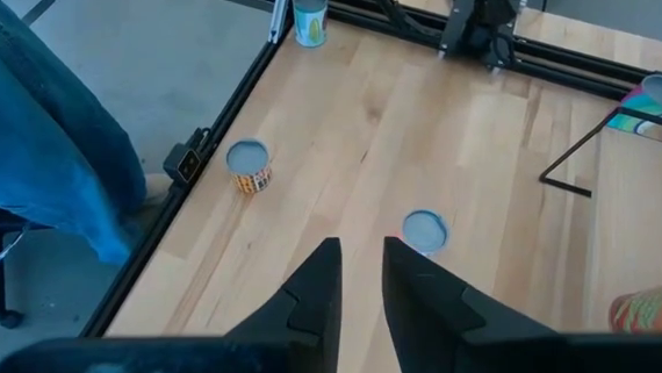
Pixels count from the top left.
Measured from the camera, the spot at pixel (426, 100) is 69 centimetres away.
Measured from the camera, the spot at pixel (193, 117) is 173 centimetres away.
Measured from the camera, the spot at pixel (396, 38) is 76 centimetres away.
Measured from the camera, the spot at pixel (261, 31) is 199 centimetres away.
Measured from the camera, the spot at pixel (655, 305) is 32 centimetres away.
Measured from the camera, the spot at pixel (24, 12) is 203 centimetres away.
